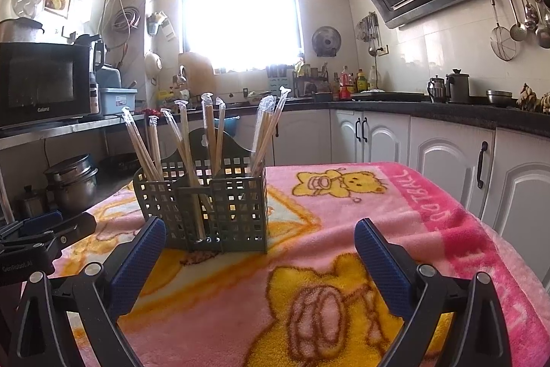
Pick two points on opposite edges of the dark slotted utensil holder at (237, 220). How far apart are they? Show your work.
Actual size ≈ 17.4 cm
Edges: (200, 128), (200, 250)
Size in pixels = 250 - 128 = 122 px
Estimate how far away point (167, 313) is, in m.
0.18
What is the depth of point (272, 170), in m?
0.65
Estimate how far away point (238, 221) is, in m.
0.28
